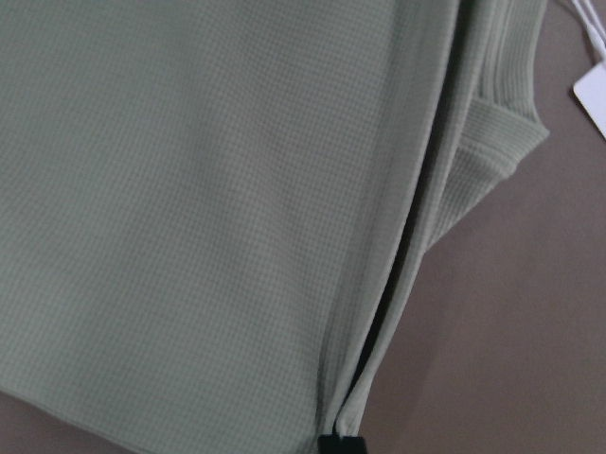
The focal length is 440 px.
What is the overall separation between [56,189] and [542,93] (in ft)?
0.652

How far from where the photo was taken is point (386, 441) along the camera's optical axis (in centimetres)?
17.9

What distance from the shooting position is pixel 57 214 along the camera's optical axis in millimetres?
161

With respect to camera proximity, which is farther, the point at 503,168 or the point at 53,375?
the point at 503,168

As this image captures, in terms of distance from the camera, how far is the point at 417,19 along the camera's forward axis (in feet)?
0.576

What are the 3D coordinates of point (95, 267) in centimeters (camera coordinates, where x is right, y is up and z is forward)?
(-7.6, -1.5, 16.0)

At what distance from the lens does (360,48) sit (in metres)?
0.176

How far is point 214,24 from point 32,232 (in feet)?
0.338

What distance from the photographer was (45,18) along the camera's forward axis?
0.530 ft

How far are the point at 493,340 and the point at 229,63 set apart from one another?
0.511 ft

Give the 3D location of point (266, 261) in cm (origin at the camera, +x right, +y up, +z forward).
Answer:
(-1.4, -1.3, 16.4)

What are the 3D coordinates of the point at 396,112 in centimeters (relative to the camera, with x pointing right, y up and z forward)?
(3.6, 4.5, 17.3)

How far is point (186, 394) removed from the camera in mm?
157

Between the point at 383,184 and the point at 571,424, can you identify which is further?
the point at 571,424

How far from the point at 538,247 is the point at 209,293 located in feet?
0.451

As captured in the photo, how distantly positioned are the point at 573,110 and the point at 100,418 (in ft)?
0.733

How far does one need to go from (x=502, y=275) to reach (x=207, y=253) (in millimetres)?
122

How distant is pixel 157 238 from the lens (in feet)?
0.535

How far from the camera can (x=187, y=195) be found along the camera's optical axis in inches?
6.51

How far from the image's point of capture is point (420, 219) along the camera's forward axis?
0.547 ft

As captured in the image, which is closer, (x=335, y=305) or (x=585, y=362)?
(x=335, y=305)
